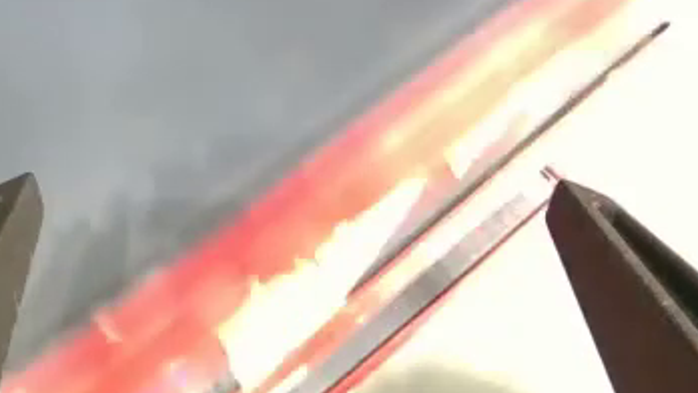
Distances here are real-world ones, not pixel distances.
Operator: How far would I have to move to get from pixel x=412, y=19 to pixel x=396, y=37 in a straight line? Reply in plain English.
Robot: The vector from pixel x=412, y=19 to pixel x=396, y=37 has a length of 1.1 centimetres.
Operator: For this image, determine the depth of pixel x=309, y=171. Reply in plain English.
Robot: From where the picture was taken, pixel x=309, y=171 is about 23.3 centimetres away.
Operator: Along the viewing direction, how far away is pixel x=396, y=37? Reply in plain English.
Robot: From the viewpoint of this photo, pixel x=396, y=37 is 25.8 centimetres away.
